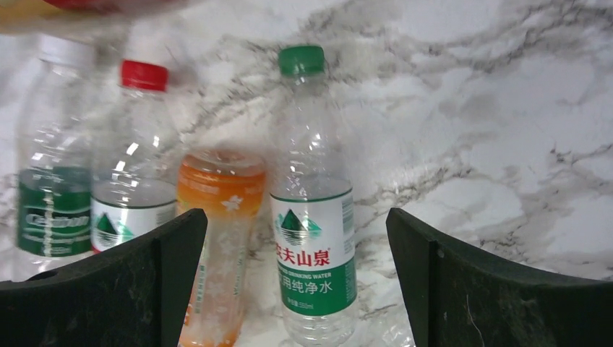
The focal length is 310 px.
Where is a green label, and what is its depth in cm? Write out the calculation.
Location: (54, 212)
Opposite edges: (53, 257), (55, 192)
Apparent size = sqrt((55 - 53)**2 + (257 - 192)**2) = 65 px
Actual size ~ 5.3 cm
Depth = focal length * actual size / apparent size = 310 * 5.3 / 65 = 25.3 cm
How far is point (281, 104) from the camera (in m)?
0.258
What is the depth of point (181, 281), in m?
0.121
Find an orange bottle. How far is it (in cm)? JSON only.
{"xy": [222, 176], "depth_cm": 21.6}
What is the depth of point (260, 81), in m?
0.255
